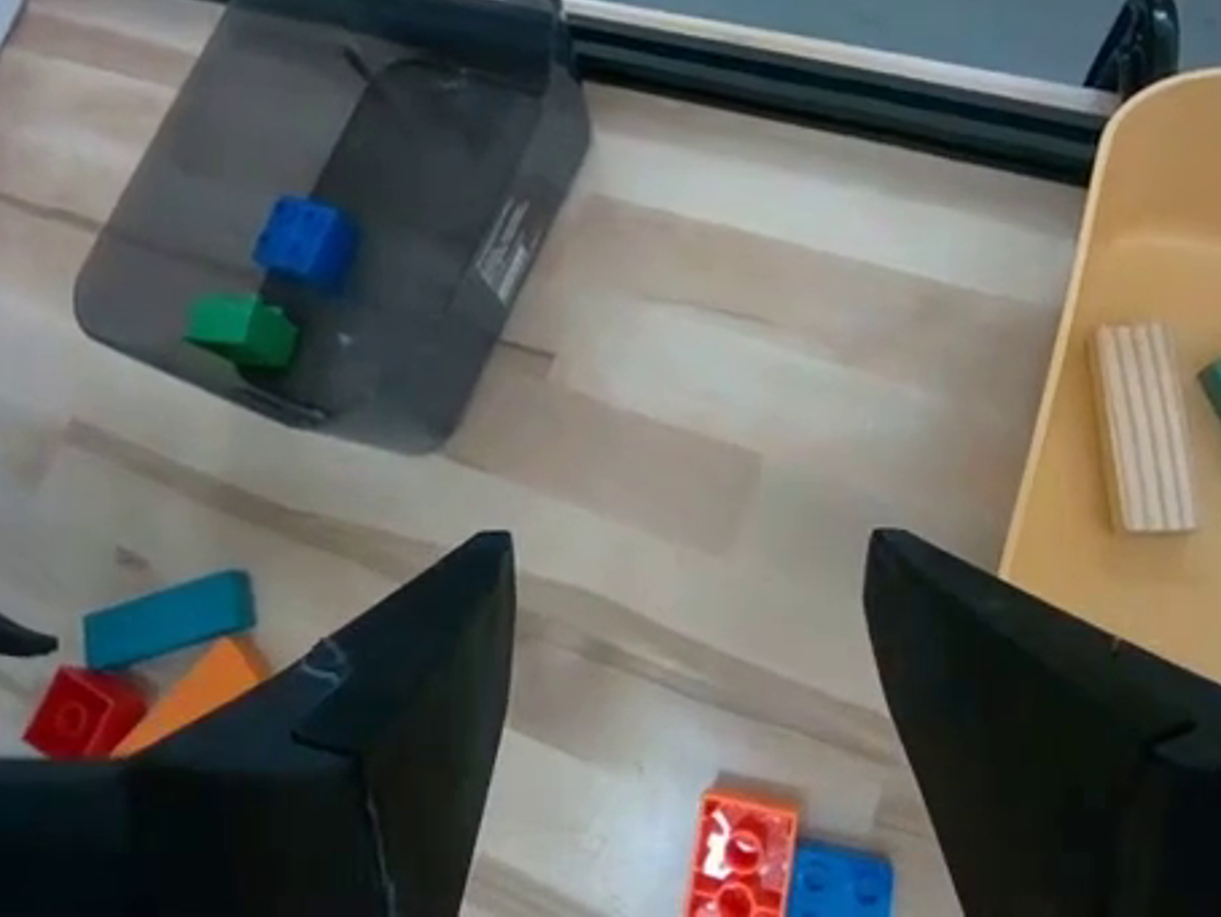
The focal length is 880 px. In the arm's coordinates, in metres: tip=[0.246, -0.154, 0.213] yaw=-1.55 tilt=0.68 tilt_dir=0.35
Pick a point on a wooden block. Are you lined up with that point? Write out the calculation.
Wooden block: at (1144, 420)
Spot straight below the gripper: (816, 644)
Gap right in the image ≈ 0.116 m
Gap up in the image ≈ 0.073 m
Image right, in the arm's axes = (cos(yaw), sin(yaw)) = (cos(-1.55), sin(-1.55)) = (0.021, -1.000)
Image up, in the arm's axes = (-sin(yaw), cos(yaw)) = (1.000, 0.021)
Move = gap right · image right + gap up · image up = 0.116 · (0.021, -1.000) + 0.073 · (1.000, 0.021) = (0.075, -0.114) m
New position = tip + move = (0.246, -0.154) + (0.075, -0.114) = (0.321, -0.268) m
Length of the move = √(0.075² + (-0.114)²) = 0.136 m
Lined up (within 0.02 m)? 0.136 ≥ 0.02, so no
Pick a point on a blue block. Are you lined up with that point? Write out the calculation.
Blue block: at (192, 611)
Spot straight below the gripper: (816, 644)
Gap right in the image ≈ -0.253 m
Gap up in the image ≈ 0.014 m
Image right, in the arm's axes = (cos(yaw), sin(yaw)) = (cos(-1.55), sin(-1.55)) = (0.021, -1.000)
Image up, in the arm's axes = (-sin(yaw), cos(yaw)) = (1.000, 0.021)
Move = gap right · image right + gap up · image up = -0.253 · (0.021, -1.000) + 0.014 · (1.000, 0.021) = (0.009, 0.253) m
New position = tip + move = (0.246, -0.154) + (0.009, 0.253) = (0.255, 0.099) m
Length of the move = √(0.009² + 0.253²) = 0.253 m
Lined up (within 0.02 m)? 0.253 ≥ 0.02, so no
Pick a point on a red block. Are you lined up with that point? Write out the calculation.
Red block: at (90, 711)
Spot straight below the gripper: (816, 644)
Gap right in the image ≈ -0.290 m
Gap up in the image ≈ -0.026 m
Image right, in the arm's axes = (cos(yaw), sin(yaw)) = (cos(-1.55), sin(-1.55)) = (0.021, -1.000)
Image up, in the arm's axes = (-sin(yaw), cos(yaw)) = (1.000, 0.021)
Move = gap right · image right + gap up · image up = -0.290 · (0.021, -1.000) + (-0.026) · (1.000, 0.021) = (-0.032, 0.289) m
New position = tip + move = (0.246, -0.154) + (-0.032, 0.289) = (0.214, 0.135) m
Length of the move = √((-0.032)² + 0.289²) = 0.291 m
Lined up (within 0.02 m)? 0.291 ≥ 0.02, so no
